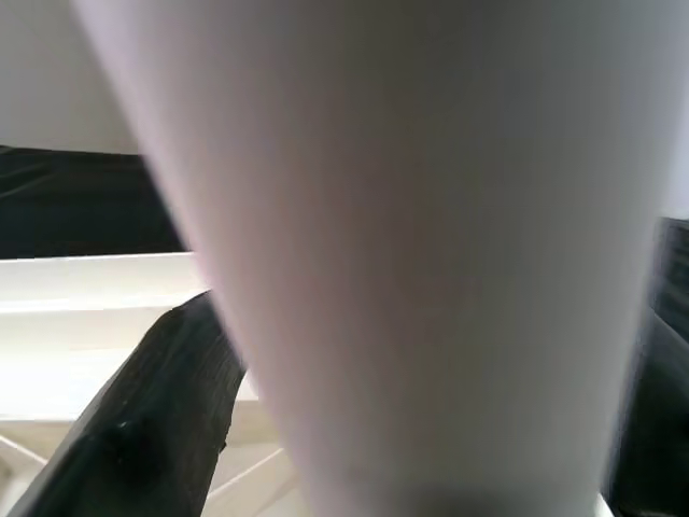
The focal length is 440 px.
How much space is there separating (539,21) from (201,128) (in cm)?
2.8

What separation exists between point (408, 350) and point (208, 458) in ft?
0.122

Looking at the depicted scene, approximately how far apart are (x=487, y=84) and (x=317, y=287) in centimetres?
4.8

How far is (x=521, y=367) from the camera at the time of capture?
0.075 meters

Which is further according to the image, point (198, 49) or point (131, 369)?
point (131, 369)

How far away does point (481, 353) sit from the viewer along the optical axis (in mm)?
73

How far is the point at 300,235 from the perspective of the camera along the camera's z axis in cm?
7.0

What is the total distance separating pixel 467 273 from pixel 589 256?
21 millimetres

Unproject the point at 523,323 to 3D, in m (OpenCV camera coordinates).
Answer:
(0.029, 0.012, 0.072)

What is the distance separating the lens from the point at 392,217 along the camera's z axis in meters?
0.064

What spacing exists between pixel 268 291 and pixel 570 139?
0.184 feet

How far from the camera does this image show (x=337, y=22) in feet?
0.107

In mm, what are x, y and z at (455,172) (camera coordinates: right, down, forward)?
(15, -11, 60)

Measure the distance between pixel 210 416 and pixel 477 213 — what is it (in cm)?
5.3

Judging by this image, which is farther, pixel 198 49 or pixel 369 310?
pixel 369 310

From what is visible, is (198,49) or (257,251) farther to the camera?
(257,251)

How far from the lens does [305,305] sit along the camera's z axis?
7.6 cm

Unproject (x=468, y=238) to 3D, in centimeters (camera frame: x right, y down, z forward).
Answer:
(1.8, -0.2, 6.4)

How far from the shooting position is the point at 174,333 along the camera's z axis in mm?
75

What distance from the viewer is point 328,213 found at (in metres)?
0.066

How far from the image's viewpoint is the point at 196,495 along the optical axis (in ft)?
0.222
